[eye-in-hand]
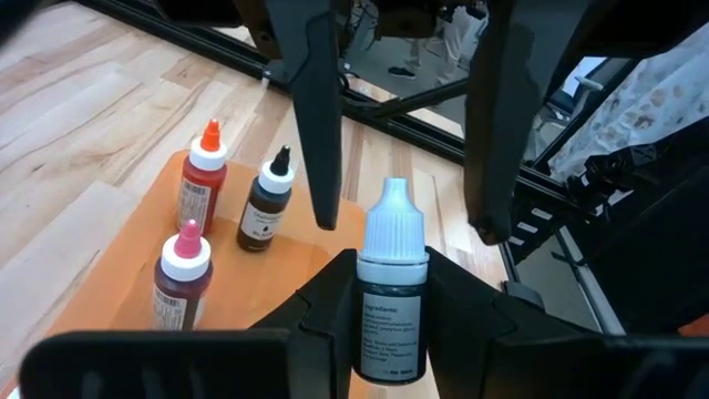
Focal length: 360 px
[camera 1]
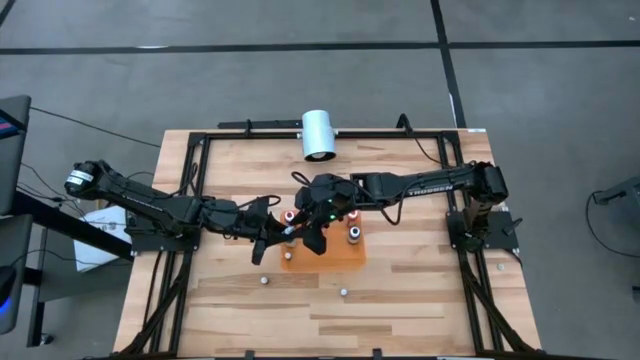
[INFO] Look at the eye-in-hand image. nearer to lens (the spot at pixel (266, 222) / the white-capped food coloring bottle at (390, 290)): the white-capped food coloring bottle at (390, 290)
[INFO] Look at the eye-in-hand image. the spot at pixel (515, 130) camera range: 0.087 m
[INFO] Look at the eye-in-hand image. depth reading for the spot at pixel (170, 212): 0.338 m
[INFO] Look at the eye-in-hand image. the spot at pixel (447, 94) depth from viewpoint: 0.602 m
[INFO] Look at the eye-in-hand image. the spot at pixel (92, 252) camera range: 0.292 m
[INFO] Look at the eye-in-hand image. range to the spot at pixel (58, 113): 0.379 m
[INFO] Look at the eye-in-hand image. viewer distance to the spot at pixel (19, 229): 0.281 m
